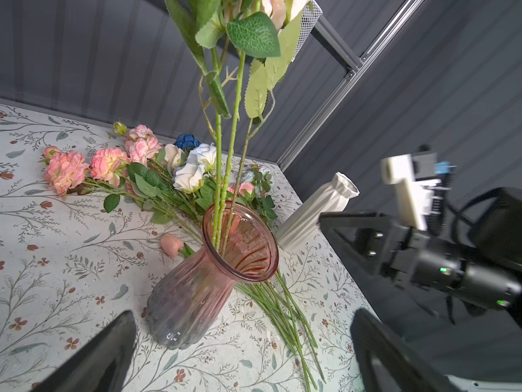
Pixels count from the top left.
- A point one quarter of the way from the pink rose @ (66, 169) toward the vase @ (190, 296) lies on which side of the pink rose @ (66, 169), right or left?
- right
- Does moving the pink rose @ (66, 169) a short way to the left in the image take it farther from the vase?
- yes
